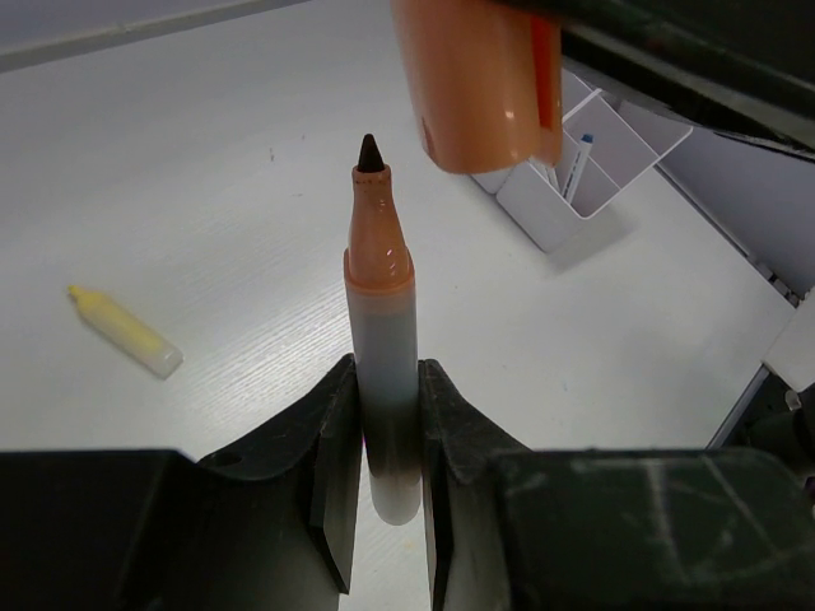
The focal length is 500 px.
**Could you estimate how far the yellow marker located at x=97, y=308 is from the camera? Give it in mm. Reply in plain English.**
Measured from the camera, the yellow marker located at x=97, y=308 is 375 millimetres away.

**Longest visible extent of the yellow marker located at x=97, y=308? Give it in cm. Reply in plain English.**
Measured end to end, the yellow marker located at x=97, y=308 is approximately 10.3 centimetres.

